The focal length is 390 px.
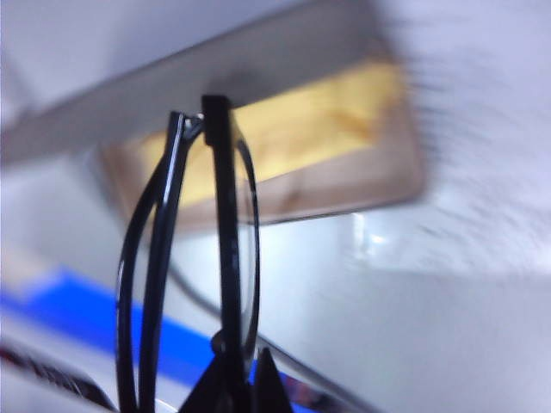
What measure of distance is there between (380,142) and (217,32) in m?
0.088

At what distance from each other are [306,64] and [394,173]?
60mm

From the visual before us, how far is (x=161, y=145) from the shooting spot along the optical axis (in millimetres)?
198

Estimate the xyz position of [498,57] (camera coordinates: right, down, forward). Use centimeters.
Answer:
(7.8, -5.3, 14.0)

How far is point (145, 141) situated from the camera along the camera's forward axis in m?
0.201

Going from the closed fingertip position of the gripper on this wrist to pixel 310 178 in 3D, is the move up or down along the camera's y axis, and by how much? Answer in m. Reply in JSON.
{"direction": "up", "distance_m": 0.050}

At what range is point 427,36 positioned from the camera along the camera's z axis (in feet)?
0.479

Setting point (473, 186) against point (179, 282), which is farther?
point (179, 282)

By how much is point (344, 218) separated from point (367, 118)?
49 millimetres

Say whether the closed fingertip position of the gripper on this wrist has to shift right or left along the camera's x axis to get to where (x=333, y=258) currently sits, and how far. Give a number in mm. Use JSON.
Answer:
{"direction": "right", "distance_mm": 36}

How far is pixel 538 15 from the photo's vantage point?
13.2cm

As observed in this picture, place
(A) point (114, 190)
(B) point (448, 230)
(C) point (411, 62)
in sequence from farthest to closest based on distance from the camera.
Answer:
(A) point (114, 190) → (B) point (448, 230) → (C) point (411, 62)

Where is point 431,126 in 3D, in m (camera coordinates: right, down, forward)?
(0.060, -0.032, 0.157)

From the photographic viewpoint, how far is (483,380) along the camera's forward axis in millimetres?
198

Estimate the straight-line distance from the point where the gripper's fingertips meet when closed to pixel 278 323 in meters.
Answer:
0.135

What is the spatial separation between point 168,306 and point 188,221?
0.066 meters

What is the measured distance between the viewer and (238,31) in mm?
171

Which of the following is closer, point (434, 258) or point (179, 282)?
point (434, 258)

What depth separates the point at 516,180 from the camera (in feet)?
0.505

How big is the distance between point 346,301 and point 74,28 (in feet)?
0.649

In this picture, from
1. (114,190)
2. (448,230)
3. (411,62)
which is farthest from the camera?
(114,190)

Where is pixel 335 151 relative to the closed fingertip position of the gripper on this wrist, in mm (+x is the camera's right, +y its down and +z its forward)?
(34, -62, 80)

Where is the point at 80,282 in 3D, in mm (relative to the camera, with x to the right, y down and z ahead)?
(-137, 53, 269)

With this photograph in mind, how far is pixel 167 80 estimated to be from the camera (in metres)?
0.190

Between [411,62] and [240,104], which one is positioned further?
[240,104]

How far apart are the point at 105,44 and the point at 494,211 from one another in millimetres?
197

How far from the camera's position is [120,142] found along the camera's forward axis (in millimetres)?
209
